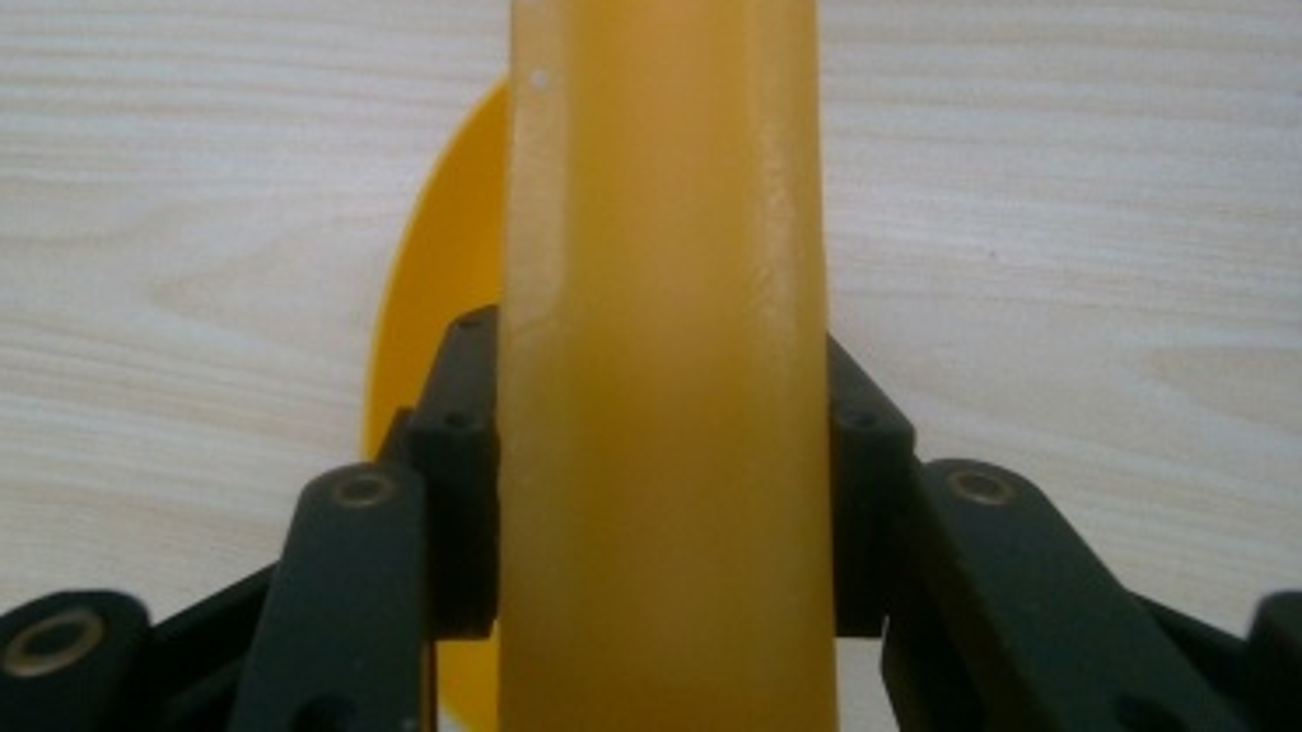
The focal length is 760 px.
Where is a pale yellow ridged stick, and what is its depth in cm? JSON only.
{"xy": [666, 316], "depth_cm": 7.0}
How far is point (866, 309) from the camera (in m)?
0.178
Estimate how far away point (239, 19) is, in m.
0.212
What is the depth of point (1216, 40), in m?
0.176
